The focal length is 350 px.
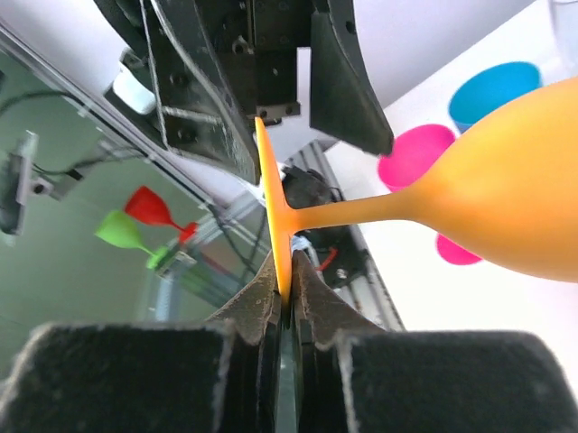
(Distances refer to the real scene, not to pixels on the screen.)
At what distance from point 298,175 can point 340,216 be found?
38.0 centimetres

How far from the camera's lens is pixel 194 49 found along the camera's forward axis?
16.0 centimetres

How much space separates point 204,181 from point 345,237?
0.418 m

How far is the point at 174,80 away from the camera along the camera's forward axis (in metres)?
0.185

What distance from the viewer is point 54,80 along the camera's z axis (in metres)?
0.625

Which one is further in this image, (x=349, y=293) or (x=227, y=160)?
(x=349, y=293)

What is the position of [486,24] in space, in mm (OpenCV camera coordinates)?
(399, -394, 717)

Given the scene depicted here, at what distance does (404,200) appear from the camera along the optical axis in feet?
0.418

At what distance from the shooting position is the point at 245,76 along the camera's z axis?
21.3 centimetres

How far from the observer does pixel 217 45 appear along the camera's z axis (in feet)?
0.666

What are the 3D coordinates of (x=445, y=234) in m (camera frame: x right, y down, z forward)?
(0.057, 0.007, 0.130)

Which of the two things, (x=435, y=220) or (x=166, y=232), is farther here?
(x=166, y=232)

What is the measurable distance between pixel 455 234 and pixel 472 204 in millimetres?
15

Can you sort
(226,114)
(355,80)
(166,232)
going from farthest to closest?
(166,232) > (355,80) > (226,114)

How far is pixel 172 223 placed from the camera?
0.902 meters

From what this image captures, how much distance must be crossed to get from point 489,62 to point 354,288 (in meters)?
0.468

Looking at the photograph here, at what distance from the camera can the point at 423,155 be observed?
383 millimetres

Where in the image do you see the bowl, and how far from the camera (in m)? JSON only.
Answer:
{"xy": [514, 208], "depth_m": 0.110}
